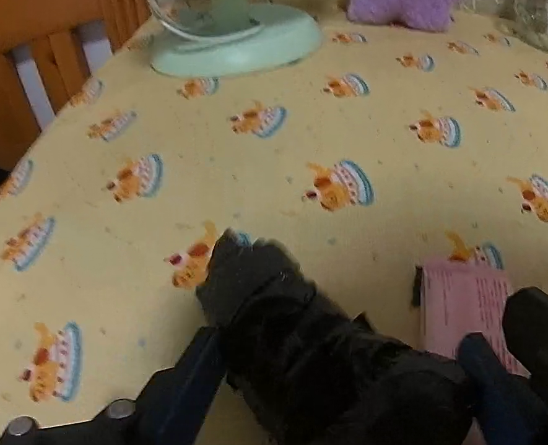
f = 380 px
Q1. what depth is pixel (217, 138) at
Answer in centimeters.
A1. 23.7 cm.

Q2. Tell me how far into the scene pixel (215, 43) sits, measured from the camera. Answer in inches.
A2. 11.9 in.

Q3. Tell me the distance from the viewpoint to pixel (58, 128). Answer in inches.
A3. 10.9 in.

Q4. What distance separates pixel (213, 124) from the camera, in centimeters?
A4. 25.0 cm.

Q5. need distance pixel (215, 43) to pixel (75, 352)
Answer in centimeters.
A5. 26.4 cm.

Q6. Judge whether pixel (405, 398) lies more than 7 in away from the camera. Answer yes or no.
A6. No.

